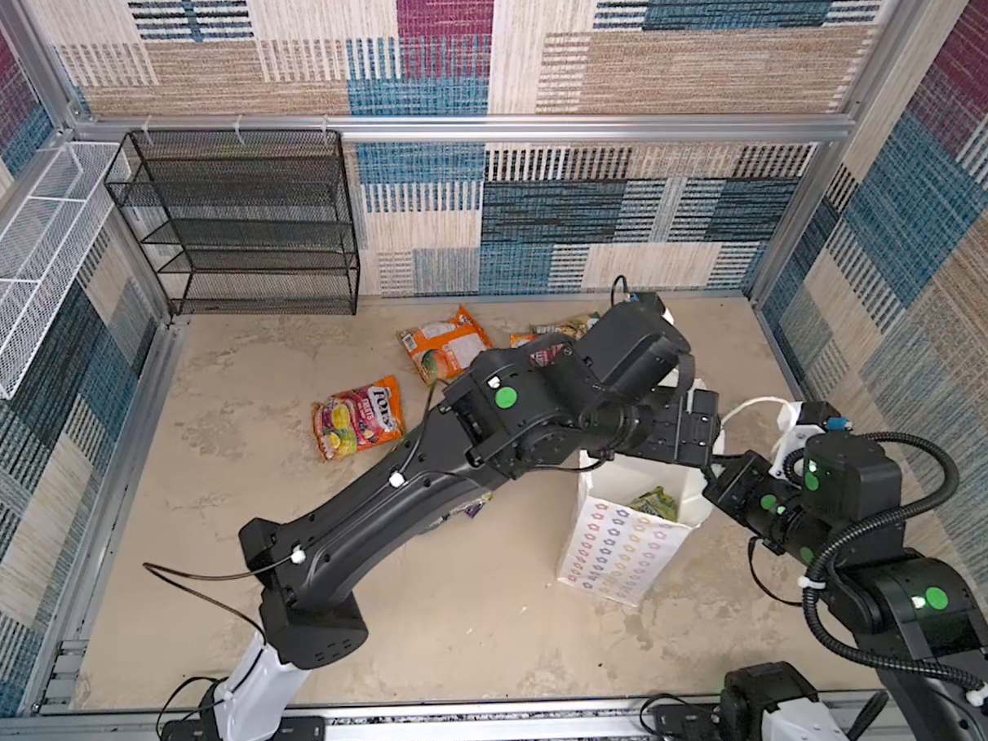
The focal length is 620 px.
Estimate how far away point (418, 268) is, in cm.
122.9
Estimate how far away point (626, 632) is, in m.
0.840
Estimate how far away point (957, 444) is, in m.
0.805
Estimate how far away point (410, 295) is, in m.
1.270
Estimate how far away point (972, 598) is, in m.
0.457
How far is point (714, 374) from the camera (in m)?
1.141
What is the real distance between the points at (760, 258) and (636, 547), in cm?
77.7
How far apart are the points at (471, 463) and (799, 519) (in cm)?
34.5
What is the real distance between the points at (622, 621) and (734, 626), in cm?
15.3
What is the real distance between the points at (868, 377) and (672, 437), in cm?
65.7
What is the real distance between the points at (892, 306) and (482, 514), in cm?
68.3
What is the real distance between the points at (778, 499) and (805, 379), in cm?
66.4
